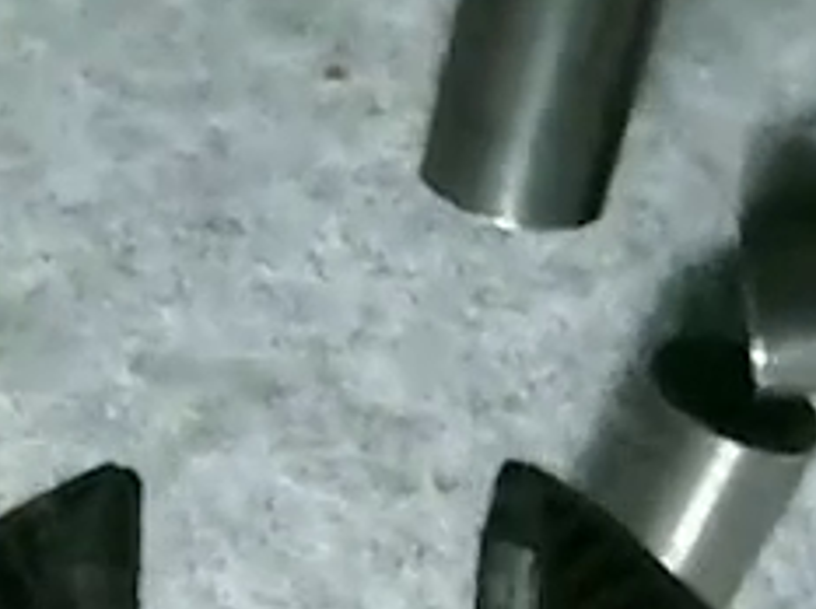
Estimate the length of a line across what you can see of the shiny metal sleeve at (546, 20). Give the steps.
Actual span ≈ 1.6 cm
Opposite edges: (460, 1), (644, 43)
Apparent span = √((644 - 460)² + (43 - 1)²) = 189 px
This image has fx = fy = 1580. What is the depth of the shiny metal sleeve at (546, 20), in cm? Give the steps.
Depth = focal length × actual span / apparent span = 1580 × 1.6 / 189 = 13.4 cm
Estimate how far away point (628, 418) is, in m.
0.162
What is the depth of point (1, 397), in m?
0.176
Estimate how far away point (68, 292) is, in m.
0.169
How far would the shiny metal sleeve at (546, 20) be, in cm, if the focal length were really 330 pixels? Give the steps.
Depth = focal length × actual span / apparent span = 330 × 1.6 / 189 = 2.8 cm
